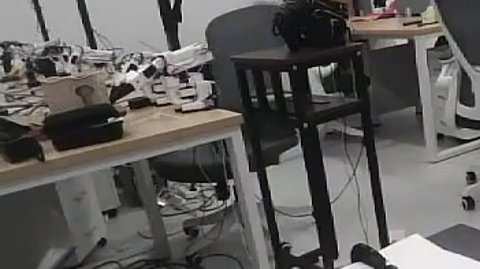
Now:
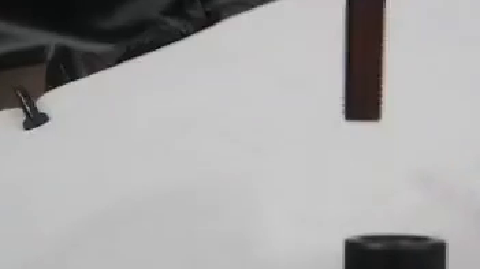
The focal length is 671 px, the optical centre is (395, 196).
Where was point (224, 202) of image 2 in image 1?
out of view
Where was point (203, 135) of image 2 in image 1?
out of view
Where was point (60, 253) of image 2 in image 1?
out of view
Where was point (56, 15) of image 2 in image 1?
moved
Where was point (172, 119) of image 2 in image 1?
out of view
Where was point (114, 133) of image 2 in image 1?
out of view
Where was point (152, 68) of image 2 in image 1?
out of view
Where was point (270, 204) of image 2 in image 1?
out of view
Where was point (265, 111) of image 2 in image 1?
out of view
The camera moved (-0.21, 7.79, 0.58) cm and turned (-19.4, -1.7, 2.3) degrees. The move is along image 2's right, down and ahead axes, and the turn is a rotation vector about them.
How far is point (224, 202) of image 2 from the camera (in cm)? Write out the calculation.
Same point in image 1: out of view, so can't triangulate
Depth by eye ≈ 44.0 cm
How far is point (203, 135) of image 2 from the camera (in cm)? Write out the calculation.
Same point in image 1: out of view, so can't triangulate
Depth by eye ≈ 51.5 cm
